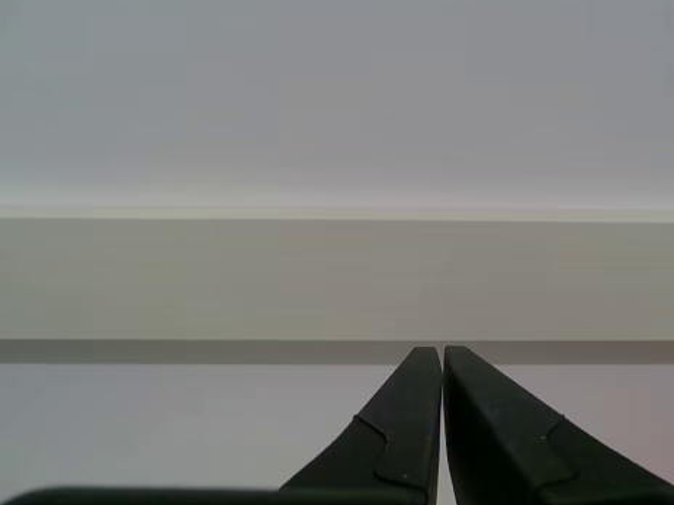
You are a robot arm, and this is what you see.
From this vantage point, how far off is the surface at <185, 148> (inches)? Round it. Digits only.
22

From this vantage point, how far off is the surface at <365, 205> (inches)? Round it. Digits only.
22

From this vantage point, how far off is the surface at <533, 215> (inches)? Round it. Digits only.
21

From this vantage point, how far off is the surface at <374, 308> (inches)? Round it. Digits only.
22

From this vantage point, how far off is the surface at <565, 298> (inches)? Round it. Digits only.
21

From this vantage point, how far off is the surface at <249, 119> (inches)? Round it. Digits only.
21

